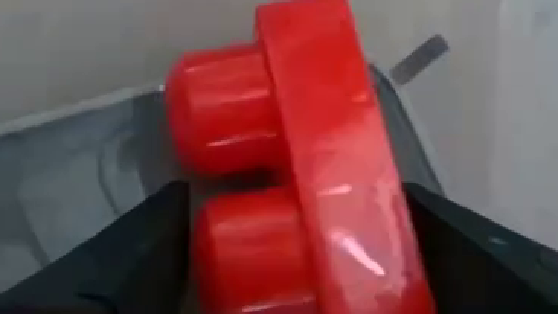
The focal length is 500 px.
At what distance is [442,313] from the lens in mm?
87

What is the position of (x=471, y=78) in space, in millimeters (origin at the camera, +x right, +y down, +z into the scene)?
(51, -21, 132)

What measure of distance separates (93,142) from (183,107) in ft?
0.086

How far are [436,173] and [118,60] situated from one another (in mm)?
81

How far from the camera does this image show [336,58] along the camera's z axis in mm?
93

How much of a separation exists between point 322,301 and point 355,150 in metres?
0.027

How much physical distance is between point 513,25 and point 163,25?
3.76 inches

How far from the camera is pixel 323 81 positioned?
92 millimetres

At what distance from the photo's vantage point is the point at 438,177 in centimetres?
12.4

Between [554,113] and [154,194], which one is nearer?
[154,194]

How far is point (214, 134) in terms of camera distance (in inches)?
3.72

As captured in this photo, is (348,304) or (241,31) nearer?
(348,304)

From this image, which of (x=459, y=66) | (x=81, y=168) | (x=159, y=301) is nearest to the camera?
(x=159, y=301)

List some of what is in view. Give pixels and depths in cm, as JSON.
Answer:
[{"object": "small red block", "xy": [304, 185], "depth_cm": 8.8}]

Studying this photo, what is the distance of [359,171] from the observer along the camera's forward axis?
89 millimetres

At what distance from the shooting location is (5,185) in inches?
3.93

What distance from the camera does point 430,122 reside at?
0.415 ft

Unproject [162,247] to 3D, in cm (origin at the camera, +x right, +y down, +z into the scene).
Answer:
(-1.9, 1.5, 8.0)
